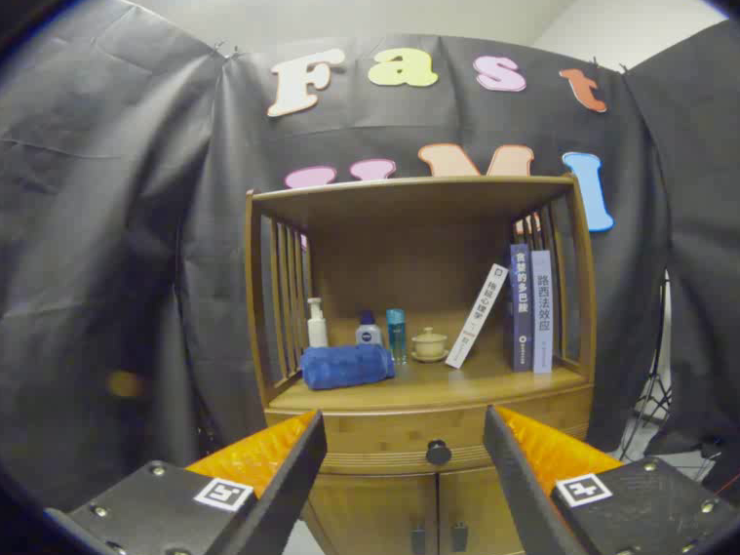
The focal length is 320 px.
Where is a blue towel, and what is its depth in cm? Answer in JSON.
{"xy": [347, 365], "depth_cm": 56.1}
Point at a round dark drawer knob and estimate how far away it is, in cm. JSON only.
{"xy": [438, 453], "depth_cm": 42.0}
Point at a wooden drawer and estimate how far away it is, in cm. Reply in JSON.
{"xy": [377, 441], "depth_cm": 44.3}
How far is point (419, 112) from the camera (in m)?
0.823
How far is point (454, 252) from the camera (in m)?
0.816
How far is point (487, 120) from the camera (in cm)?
83.9
